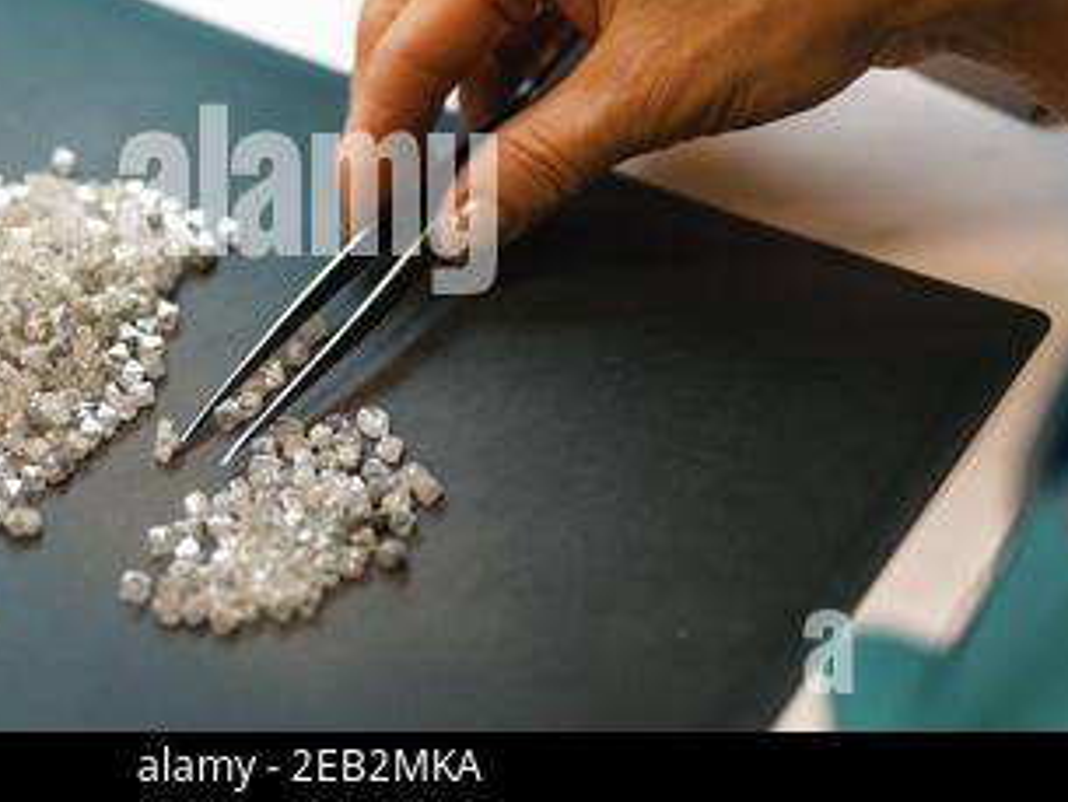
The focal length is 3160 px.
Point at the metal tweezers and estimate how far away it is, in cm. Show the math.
Position in the image: (365, 257)
Opposite edges: (183, 446), (576, 36)
Size in the image = √((576 - 183)² + (446 - 36)²) = 568 px
Physical size ≈ 12.0 cm
Distance from the camera = focal length · physical size / size in the image = 3160 · 12.0 / 568 = 66.8 cm
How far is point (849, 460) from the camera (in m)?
0.637
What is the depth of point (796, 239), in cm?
68.3
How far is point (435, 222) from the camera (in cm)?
66.9
